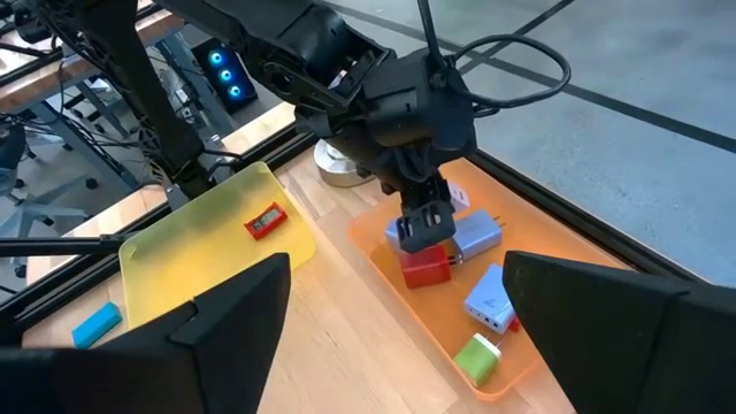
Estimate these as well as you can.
the green block seen at x=478, y=357 lateral side vs the fingertips - right
the green block seen at x=478, y=357 forward distance from tips along the gripper's axis - 20 centimeters
required lateral move for the red block seen at x=426, y=265 - right
the red block seen at x=426, y=265 approach-axis distance ahead of gripper - 29 centimeters
the green block seen at x=478, y=357 vertical misalignment, end effector frame - 21 centimeters down
remaining stroke from the jaw tips to the orange tray seen at x=535, y=234 - 32 centimeters
